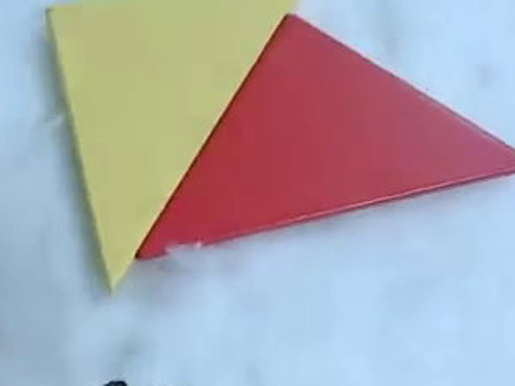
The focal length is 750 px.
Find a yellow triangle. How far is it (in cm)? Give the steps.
Pixel: (147, 89)
Edge pixels: (50, 10), (218, 117)
Size in pixels = √((218 - 50)² + (117 - 10)²) = 199 px
Real size ≈ 4.9 cm
Distance from the camera = focal length × real size / size in pixels = 750 × 4.9 / 199 = 18.5 cm
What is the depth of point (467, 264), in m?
0.185
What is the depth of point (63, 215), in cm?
18.6
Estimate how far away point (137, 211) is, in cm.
18.0
